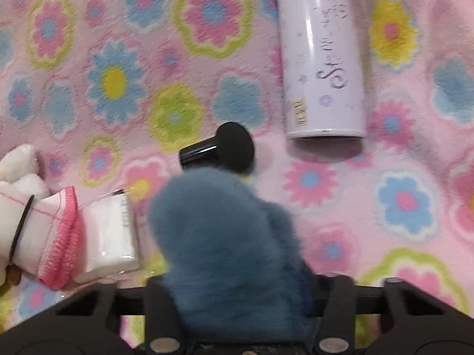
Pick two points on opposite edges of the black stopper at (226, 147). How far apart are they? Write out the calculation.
Physical size ≈ 4.8 cm
Edges: (192, 144), (255, 150)
Size in the image = √((255 − 192)² + (150 − 144)²) = 63 px
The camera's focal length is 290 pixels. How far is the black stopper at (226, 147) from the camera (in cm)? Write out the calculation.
Distance from the camera = focal length × physical size ÷ size in the image = 290 × 4.8 ÷ 63 = 22.1 cm
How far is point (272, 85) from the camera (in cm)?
23.2
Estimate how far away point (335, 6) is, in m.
0.18
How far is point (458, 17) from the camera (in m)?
0.13
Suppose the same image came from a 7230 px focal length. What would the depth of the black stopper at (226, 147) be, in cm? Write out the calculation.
Distance from the camera = focal length × physical size ÷ size in the image = 7230 × 4.8 ÷ 63 = 550.9 cm
